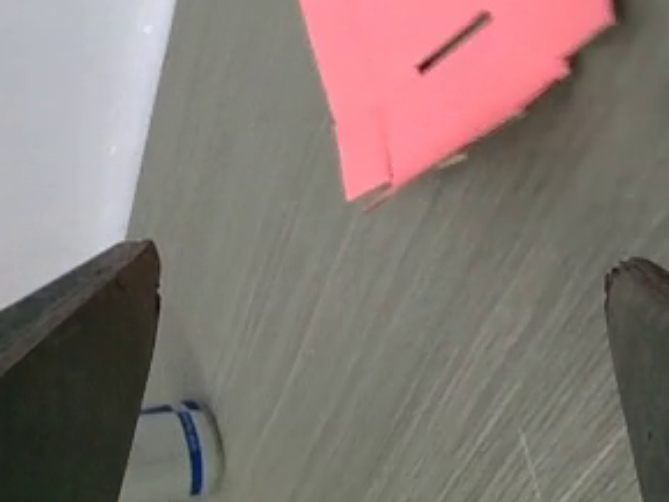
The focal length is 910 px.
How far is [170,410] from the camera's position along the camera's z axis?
0.486 m

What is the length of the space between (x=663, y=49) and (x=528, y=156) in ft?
0.179

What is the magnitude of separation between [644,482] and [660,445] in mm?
11

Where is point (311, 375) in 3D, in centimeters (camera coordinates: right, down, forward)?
(-0.9, 5.1, 38.3)

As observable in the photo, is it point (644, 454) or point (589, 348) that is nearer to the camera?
point (644, 454)

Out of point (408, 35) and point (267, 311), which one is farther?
point (267, 311)

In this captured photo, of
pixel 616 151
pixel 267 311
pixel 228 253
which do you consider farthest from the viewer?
pixel 228 253

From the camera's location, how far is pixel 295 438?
405 millimetres

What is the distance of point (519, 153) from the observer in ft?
0.828

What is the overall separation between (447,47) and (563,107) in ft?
0.148

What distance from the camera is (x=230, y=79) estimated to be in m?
0.427

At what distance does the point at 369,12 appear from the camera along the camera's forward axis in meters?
0.293

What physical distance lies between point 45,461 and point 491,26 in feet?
0.587

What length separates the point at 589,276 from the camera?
0.769 feet

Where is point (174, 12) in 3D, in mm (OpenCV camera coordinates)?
(-85, -127, 480)

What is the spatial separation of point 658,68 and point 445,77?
0.073 metres

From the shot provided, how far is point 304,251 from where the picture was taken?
1.236 ft

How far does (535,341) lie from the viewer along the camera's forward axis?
256 millimetres

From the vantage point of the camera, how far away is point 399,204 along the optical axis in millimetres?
311

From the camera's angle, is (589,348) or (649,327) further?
(589,348)

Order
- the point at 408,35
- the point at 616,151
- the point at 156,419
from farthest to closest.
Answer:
the point at 156,419, the point at 408,35, the point at 616,151

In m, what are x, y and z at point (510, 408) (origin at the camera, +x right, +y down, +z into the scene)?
(0.052, 0.046, 0.270)

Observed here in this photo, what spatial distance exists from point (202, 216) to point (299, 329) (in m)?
0.113
